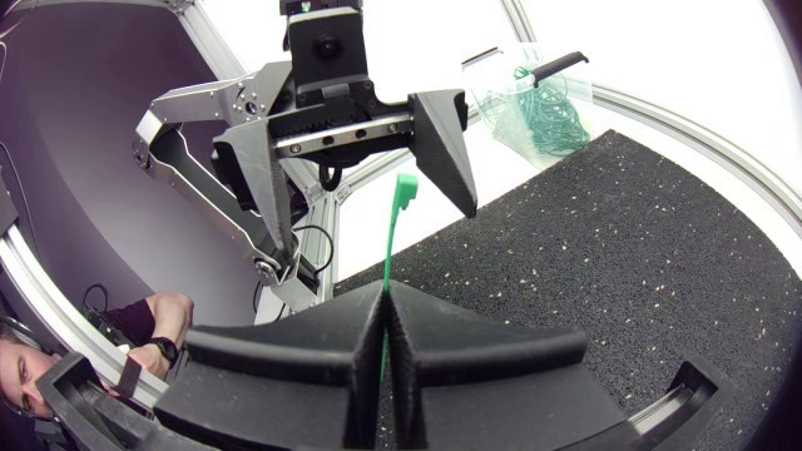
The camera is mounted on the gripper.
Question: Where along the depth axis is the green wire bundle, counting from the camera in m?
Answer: Depth: 0.399 meters.

